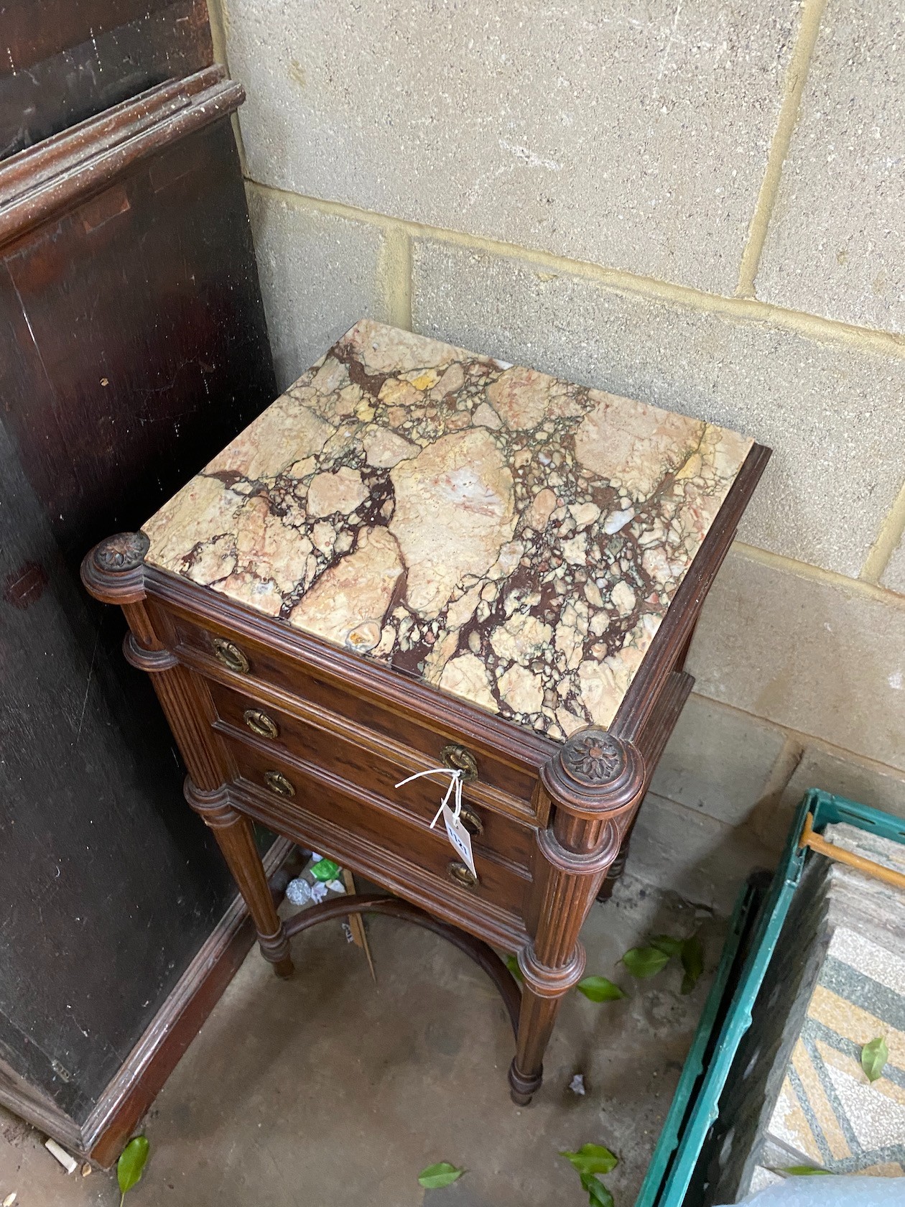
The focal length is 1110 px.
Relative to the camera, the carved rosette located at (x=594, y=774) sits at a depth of 70.1 cm.
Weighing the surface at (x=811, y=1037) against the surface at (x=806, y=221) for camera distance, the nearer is the surface at (x=806, y=221).
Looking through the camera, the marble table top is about 84.5 cm away.
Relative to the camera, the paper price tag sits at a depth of 81.8 cm.
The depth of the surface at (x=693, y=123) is 82.0 cm.
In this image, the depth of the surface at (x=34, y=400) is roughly 83.3 cm.
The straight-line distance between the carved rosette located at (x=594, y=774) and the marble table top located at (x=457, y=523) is 23.8 cm.
